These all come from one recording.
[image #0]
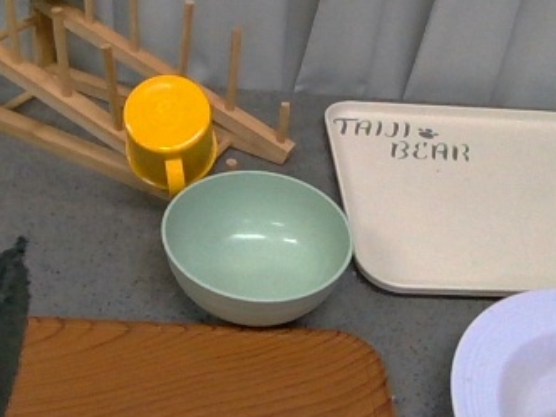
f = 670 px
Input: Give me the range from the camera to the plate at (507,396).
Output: It's about 0.441m away.
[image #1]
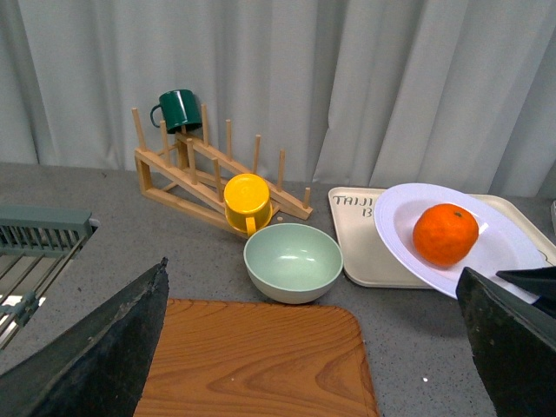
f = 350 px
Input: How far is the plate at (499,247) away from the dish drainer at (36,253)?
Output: The distance is about 0.753m.
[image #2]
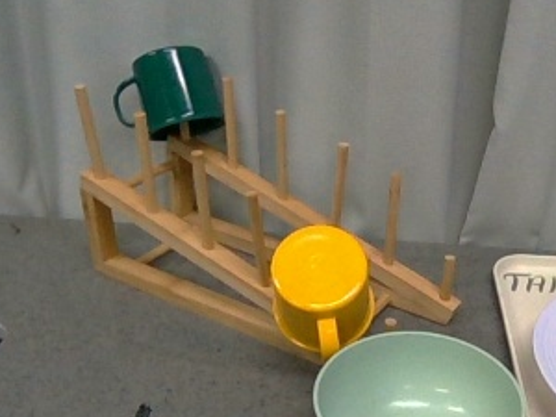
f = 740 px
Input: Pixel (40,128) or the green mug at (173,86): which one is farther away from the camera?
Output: Pixel (40,128), I'd say.
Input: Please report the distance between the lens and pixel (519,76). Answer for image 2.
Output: It's 0.653m away.
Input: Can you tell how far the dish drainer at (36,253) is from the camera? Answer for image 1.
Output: Roughly 0.617m from the viewpoint.
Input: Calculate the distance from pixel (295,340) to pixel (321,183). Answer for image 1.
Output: They're about 0.419m apart.
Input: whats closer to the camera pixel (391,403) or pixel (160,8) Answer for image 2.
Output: Should be pixel (391,403).
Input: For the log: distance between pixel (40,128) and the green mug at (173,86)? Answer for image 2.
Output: It's about 0.180m.
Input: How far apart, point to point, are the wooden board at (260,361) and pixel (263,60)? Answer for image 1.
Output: Close to 0.509m.
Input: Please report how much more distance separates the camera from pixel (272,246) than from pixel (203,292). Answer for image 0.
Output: I'd say 0.095m.
